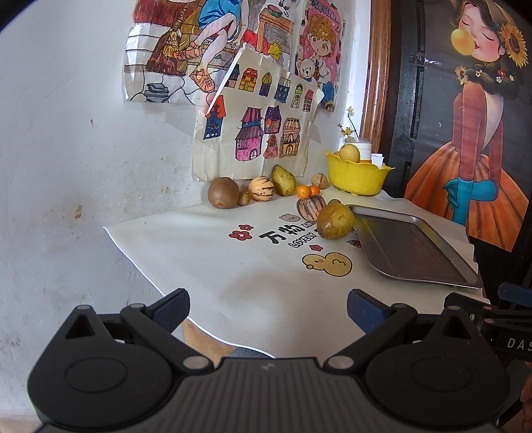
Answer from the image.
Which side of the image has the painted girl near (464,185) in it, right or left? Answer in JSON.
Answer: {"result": "right"}
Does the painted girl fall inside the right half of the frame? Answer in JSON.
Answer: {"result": "yes"}
